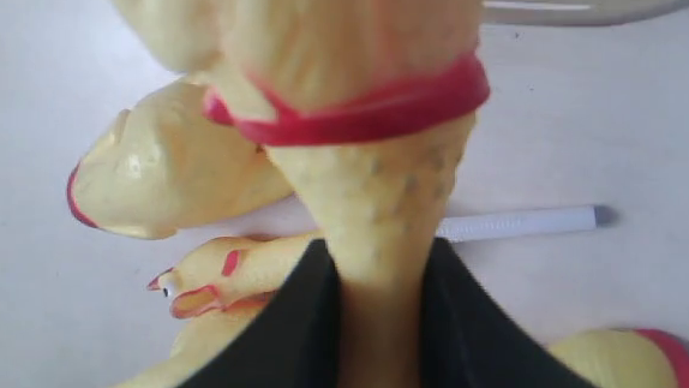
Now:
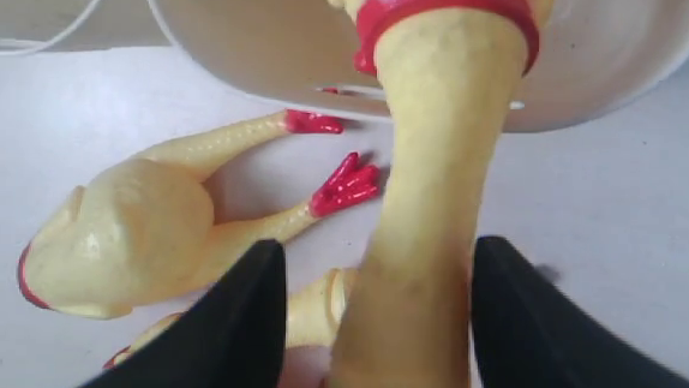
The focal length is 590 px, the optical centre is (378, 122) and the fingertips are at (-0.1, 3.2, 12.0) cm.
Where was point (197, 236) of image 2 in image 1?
[238, 161]
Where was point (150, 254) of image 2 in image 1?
[191, 177]
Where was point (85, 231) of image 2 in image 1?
[129, 151]
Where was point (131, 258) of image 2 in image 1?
[172, 181]
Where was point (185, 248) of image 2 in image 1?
[226, 173]
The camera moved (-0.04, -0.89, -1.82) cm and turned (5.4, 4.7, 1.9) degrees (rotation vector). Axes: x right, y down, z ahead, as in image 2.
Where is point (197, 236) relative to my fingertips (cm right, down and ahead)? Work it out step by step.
In image 1: (238, 161)
Lens distortion: small, but the shift is too small to rely on once the turn is undone
Depth by eye ~ 32.9 cm
Right of the camera = (x - centre x) * depth / focal length = (197 - 378) * 32.9 / 590 = -10.1 cm
Down from the camera = (y - centre y) * depth / focal length = (236 - 122) * 32.9 / 590 = 6.4 cm
Offset = (right, down, depth) - fingertips = (-10.1, 6.4, 32.9) - (-0.1, 3.2, 12.0) = (-10.0, 3.2, 20.9) cm
Would closing now pinch that exact spot? no
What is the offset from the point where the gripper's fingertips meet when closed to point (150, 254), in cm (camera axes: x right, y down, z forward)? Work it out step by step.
In image 1: (191, 177)
Lens distortion: small, but the shift is too small to rely on once the turn is undone
Depth by eye ~ 30.6 cm
Right of the camera = (x - centre x) * depth / focal length = (150 - 378) * 30.6 / 590 = -11.8 cm
Down from the camera = (y - centre y) * depth / focal length = (254 - 122) * 30.6 / 590 = 6.8 cm
Offset = (right, down, depth) - fingertips = (-11.8, 6.8, 30.6) - (-0.1, 3.2, 12.0) = (-11.7, 3.6, 18.6) cm
Would closing now pinch that exact spot? no
